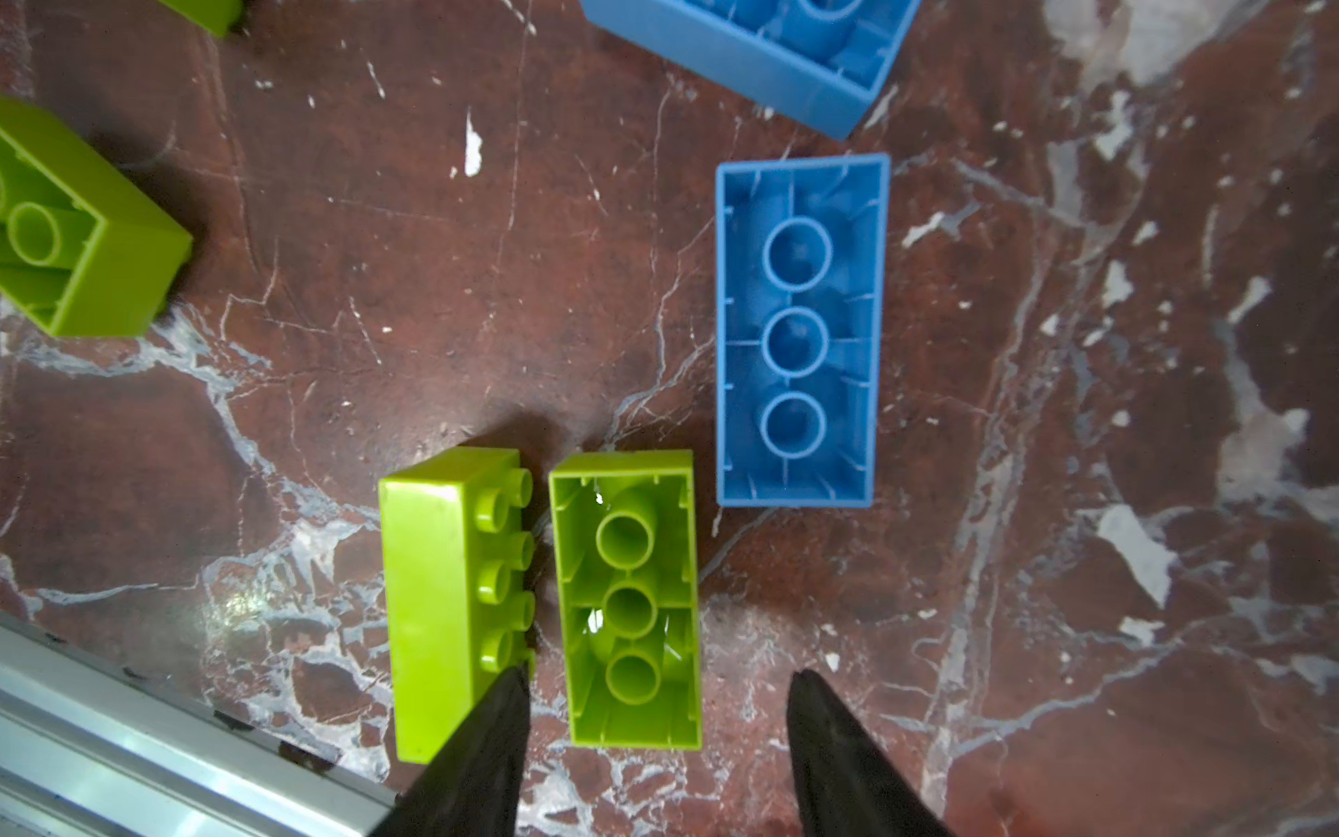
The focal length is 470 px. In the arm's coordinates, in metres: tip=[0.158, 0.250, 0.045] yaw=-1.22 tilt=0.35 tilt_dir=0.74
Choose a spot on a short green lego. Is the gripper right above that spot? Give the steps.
Short green lego: at (95, 251)
Where the gripper would land: (656, 640)
Gap right in the image ≈ -0.129 m
Gap up in the image ≈ 0.084 m
Image right, in the arm's axes = (cos(yaw), sin(yaw)) = (cos(-1.22), sin(-1.22)) = (0.344, -0.939)
Image up, in the arm's axes = (-sin(yaw), cos(yaw)) = (0.939, 0.344)
Move = gap right · image right + gap up · image up = -0.129 · (0.344, -0.939) + 0.084 · (0.939, 0.344) = (0.035, 0.150) m
Target = tip + move = (0.158, 0.250) + (0.035, 0.150) = (0.193, 0.400) m
Length of the move = √(0.035² + 0.150²) = 0.154 m
Lined up (within 0.02 m)? 0.154 ≥ 0.02, so no
